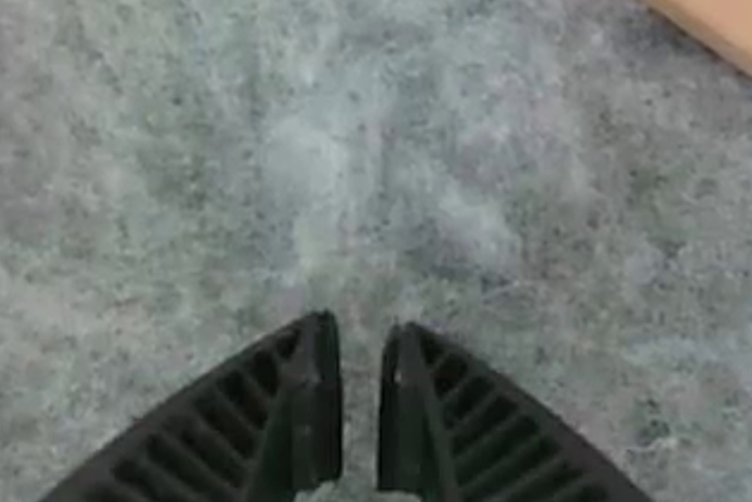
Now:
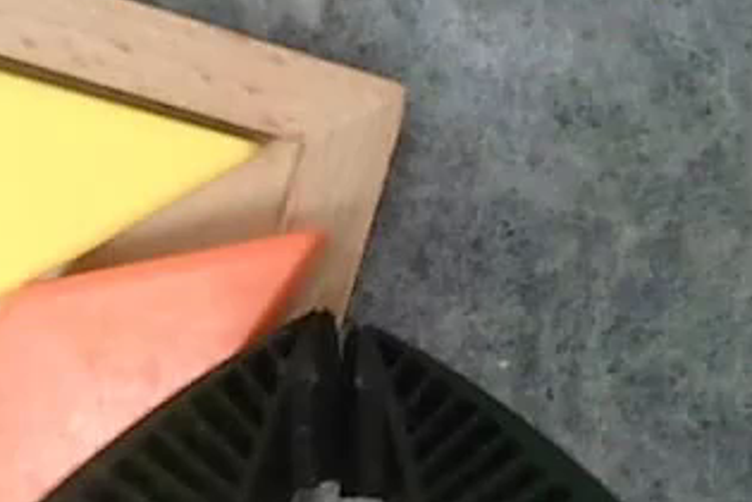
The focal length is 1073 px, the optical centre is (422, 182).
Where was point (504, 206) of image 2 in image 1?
out of view
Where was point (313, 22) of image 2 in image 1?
out of view
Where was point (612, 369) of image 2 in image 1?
out of view
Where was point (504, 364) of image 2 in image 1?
out of view
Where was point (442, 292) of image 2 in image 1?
out of view
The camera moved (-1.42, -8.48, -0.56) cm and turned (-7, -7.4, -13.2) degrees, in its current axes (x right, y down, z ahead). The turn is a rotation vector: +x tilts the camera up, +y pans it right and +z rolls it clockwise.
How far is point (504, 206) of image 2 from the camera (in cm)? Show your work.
In image 1: out of view, so can't triangulate
Depth ~ 13.8 cm
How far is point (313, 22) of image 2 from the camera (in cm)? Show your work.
In image 1: out of view, so can't triangulate
Depth ~ 13.4 cm
